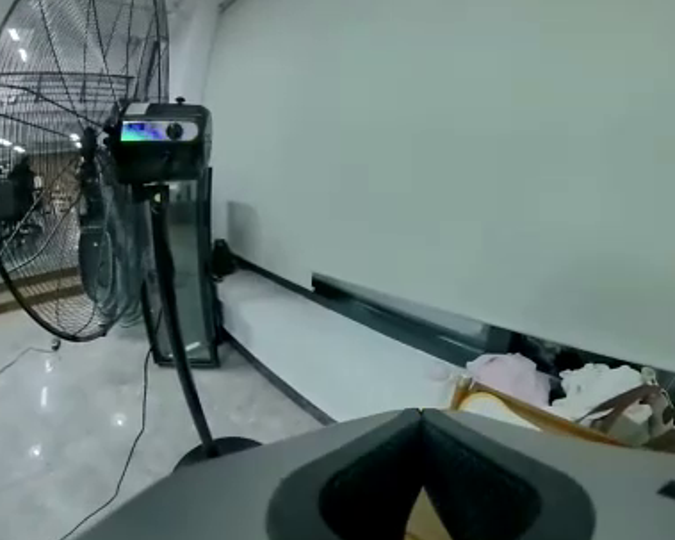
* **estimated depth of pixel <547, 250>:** 54.3 centimeters
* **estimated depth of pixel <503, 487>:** 5.1 centimeters
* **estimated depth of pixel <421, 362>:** 90.1 centimeters
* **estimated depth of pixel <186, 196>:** 123.8 centimeters
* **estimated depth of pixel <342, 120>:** 97.3 centimeters
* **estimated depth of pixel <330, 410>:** 101.6 centimeters
